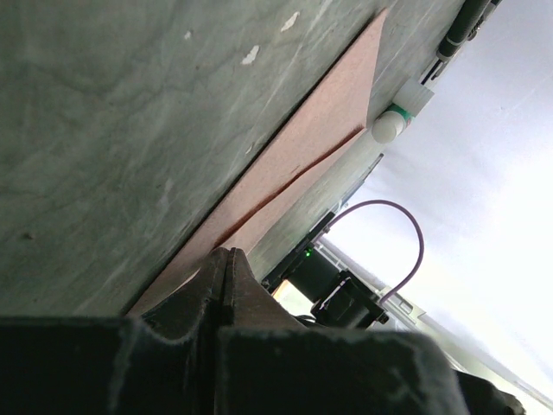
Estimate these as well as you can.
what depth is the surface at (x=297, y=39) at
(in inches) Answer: 3.1 inches
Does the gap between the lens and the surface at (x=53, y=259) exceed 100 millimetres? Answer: no
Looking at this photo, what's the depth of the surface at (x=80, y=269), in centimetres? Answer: 6.9 centimetres
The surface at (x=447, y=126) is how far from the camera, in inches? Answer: 24.9 inches
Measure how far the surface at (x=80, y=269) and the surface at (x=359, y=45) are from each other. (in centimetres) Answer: 9.1 centimetres
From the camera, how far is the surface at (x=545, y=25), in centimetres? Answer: 50.6 centimetres
